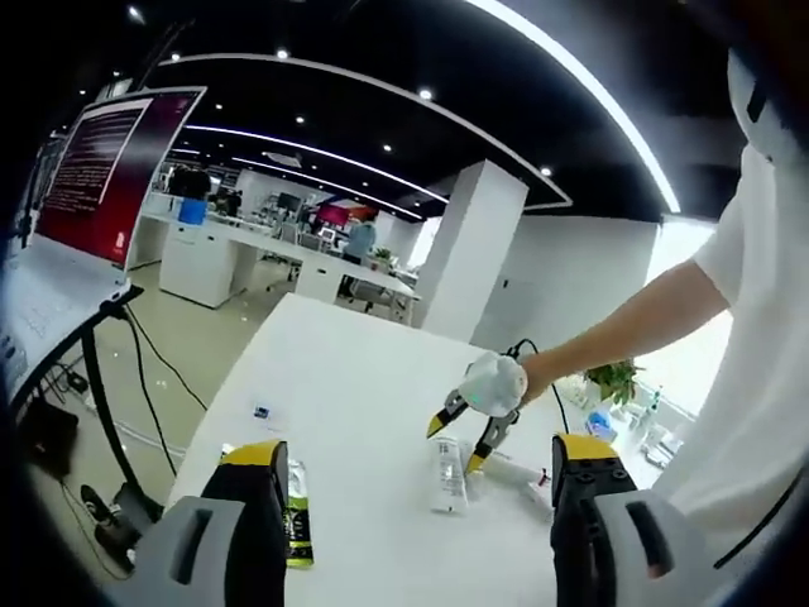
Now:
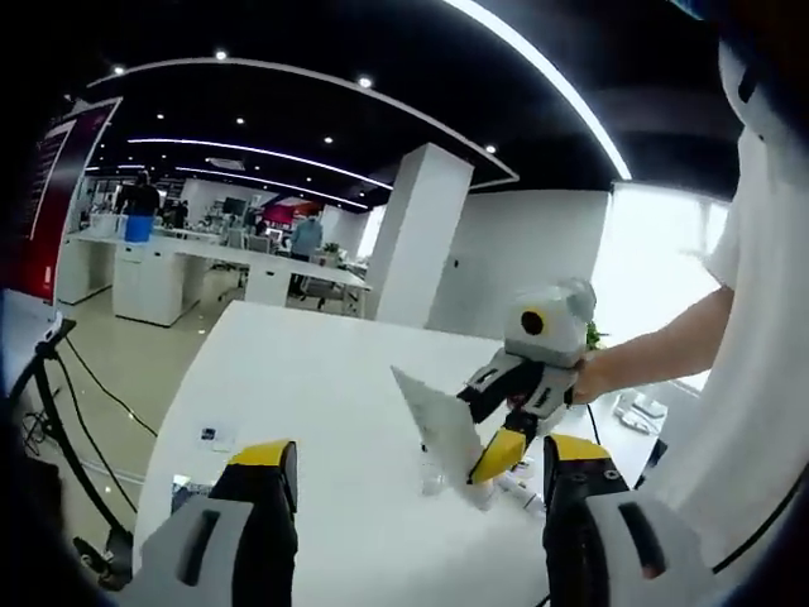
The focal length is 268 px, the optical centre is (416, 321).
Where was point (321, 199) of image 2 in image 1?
[376, 204]
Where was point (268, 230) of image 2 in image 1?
[322, 229]
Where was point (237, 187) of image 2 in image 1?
[292, 184]
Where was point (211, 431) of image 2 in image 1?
[264, 411]
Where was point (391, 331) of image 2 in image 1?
[438, 342]
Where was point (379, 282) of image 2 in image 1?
[429, 293]
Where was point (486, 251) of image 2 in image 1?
[535, 273]
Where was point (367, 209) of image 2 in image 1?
[421, 219]
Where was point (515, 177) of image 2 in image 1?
[568, 202]
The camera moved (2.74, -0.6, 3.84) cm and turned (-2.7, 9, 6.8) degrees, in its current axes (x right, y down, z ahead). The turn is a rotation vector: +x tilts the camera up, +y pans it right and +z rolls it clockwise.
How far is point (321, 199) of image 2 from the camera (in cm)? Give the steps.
Same point in image 1: (376, 204)
Lens distortion: too large to triangulate
Estimated depth ~ 506.0 cm
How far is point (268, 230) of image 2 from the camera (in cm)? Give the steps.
Same point in image 1: (322, 229)
Lens distortion: too large to triangulate
Estimated depth ~ 406.4 cm
